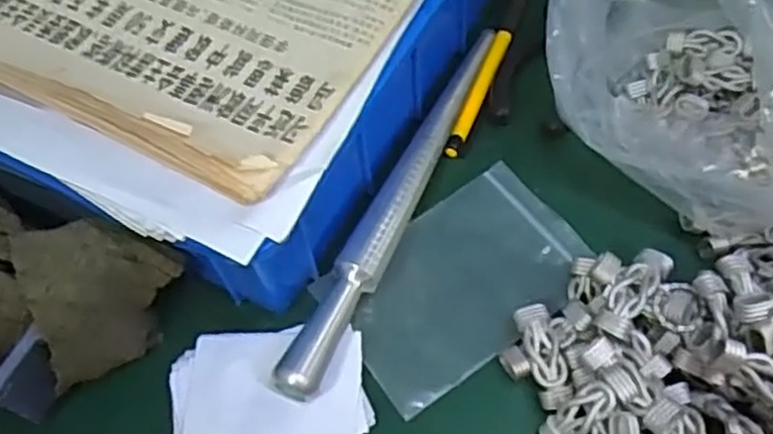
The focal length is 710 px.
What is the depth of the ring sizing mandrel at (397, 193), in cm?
35.9
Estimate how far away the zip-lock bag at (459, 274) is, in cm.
34.6
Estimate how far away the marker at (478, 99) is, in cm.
39.9
